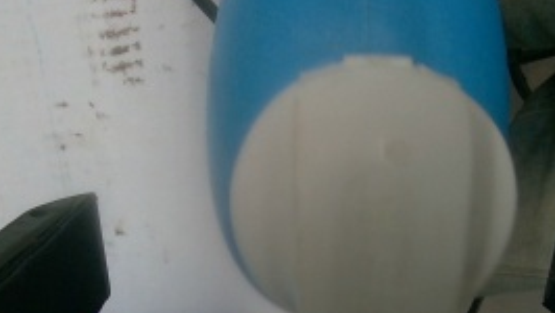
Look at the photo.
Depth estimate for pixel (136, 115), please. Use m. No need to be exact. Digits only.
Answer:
0.33
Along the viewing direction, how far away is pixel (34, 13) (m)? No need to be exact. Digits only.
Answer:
0.32
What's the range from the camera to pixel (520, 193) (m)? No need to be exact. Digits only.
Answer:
0.45
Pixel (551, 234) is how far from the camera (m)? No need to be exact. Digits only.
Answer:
0.43
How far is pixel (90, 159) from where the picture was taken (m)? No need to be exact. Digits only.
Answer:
0.34
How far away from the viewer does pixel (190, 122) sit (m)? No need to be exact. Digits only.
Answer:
0.32
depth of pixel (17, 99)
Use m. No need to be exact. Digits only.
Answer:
0.34
